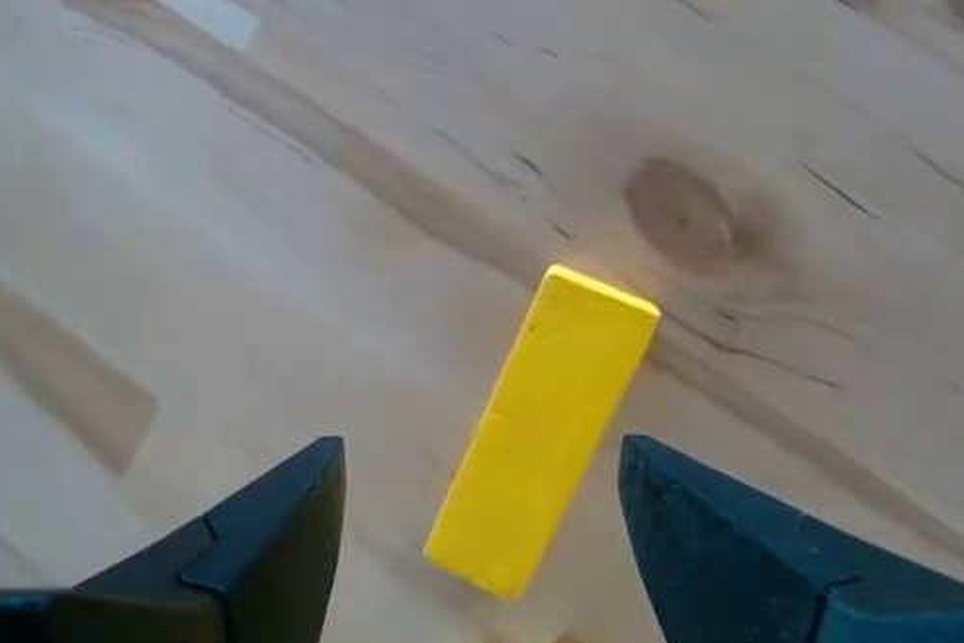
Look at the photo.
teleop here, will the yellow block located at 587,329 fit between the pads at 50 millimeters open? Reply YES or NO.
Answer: YES
